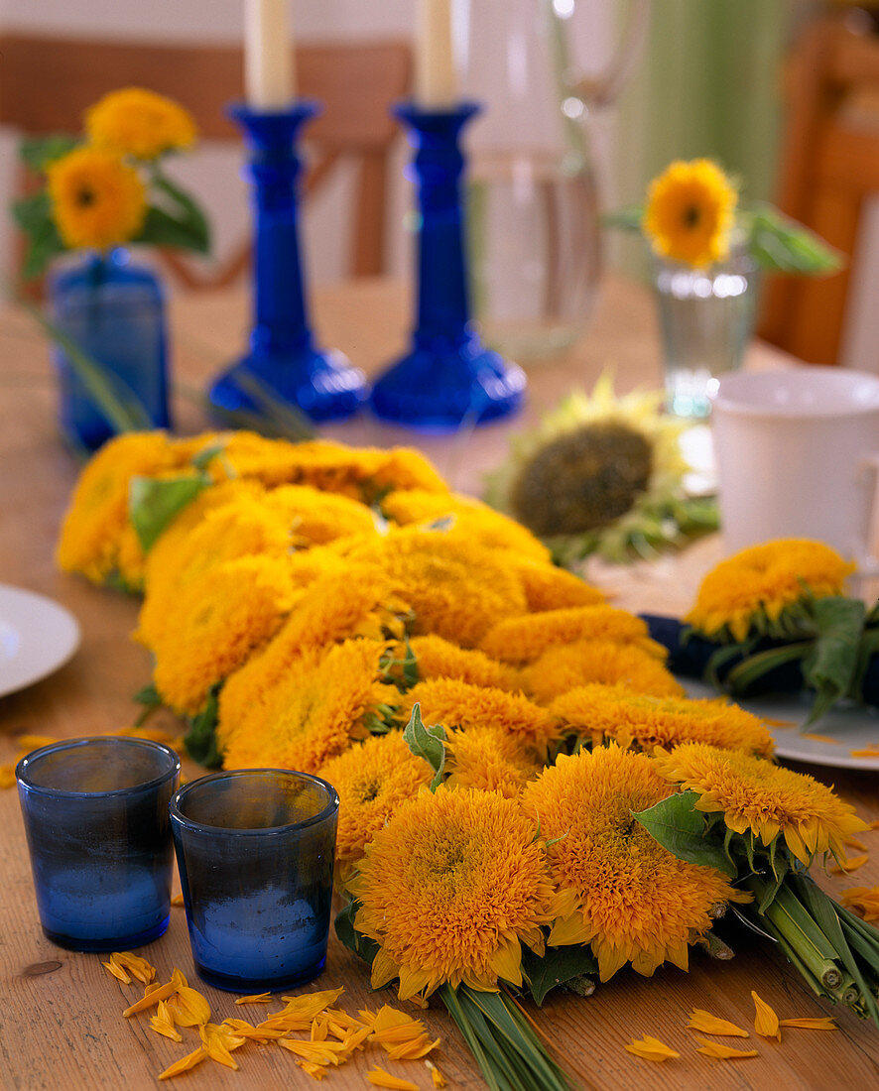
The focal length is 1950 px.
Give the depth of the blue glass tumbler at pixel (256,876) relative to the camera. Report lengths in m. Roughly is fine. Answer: 0.68
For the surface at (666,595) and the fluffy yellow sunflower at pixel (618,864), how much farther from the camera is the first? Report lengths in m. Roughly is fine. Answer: 0.28
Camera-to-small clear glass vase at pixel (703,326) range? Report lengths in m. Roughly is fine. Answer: 1.13
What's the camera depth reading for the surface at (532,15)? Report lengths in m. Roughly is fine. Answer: 1.20
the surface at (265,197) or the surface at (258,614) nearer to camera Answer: surface at (258,614)
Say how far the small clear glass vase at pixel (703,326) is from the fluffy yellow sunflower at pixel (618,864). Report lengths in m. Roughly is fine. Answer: 0.52
